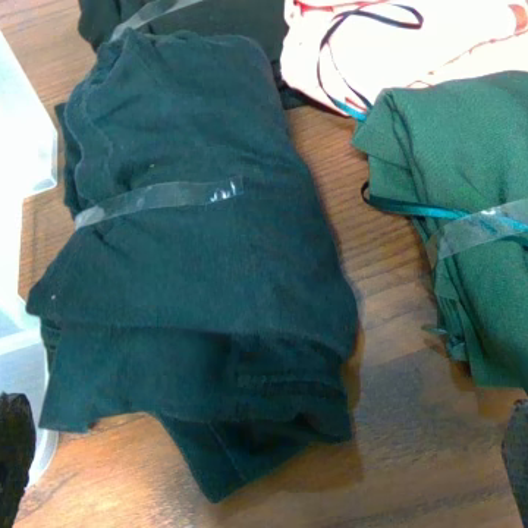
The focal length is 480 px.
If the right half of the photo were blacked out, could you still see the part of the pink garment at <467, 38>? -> no
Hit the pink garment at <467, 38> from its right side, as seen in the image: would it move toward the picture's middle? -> yes
